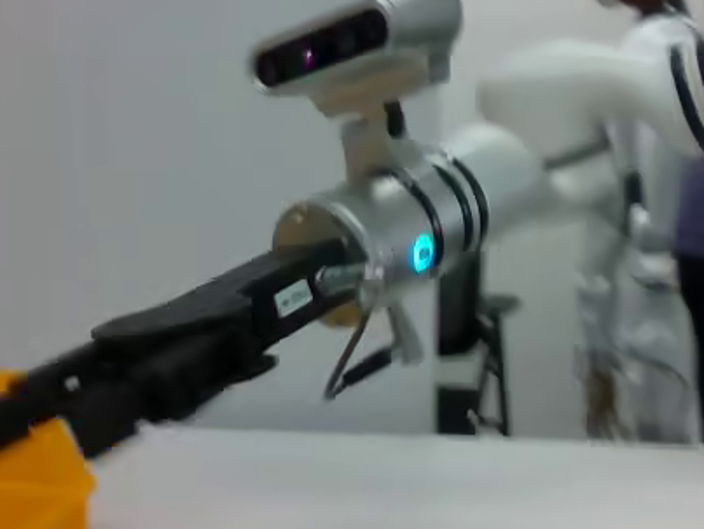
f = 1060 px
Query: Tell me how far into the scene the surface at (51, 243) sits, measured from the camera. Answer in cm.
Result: Roughly 89.9 centimetres.
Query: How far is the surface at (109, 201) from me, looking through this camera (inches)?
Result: Around 35.1 inches.
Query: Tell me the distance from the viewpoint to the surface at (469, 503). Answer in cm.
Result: Its depth is about 71.2 centimetres.
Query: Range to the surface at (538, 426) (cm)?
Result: Maybe 261.8 centimetres.
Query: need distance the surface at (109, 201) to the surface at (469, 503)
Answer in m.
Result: Close to 0.395 metres.
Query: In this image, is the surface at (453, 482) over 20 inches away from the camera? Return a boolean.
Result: true
